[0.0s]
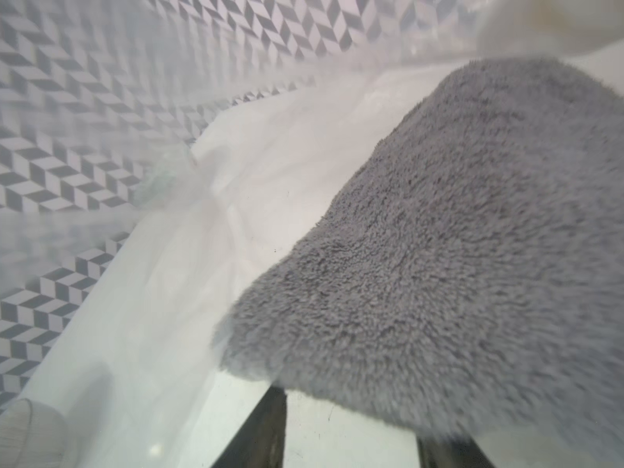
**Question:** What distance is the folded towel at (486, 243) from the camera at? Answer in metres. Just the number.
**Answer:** 0.068

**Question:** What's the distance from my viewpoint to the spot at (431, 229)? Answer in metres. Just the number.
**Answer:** 0.077

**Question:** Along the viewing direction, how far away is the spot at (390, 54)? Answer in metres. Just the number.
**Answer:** 0.364

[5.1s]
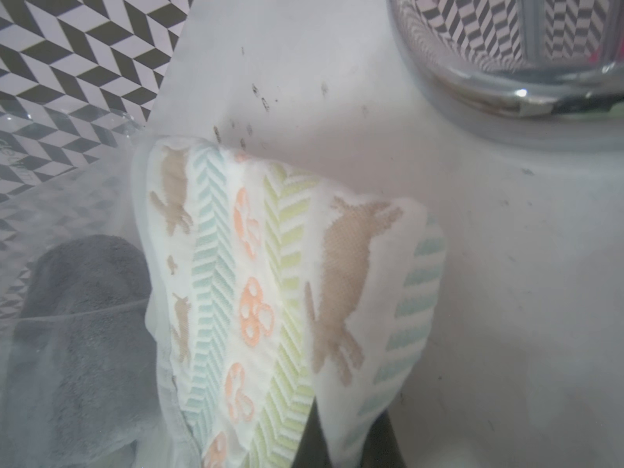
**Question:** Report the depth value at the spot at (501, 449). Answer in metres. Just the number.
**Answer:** 0.078

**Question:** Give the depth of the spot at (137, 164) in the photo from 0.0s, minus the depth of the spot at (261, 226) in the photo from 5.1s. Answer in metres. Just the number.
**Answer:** 0.458

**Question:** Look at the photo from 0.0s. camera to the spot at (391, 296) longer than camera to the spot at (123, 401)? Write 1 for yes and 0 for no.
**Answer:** 0

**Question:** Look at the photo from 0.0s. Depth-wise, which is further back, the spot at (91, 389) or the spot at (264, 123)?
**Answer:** spot at (264, 123)

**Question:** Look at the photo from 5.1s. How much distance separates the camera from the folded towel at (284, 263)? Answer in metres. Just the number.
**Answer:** 0.095

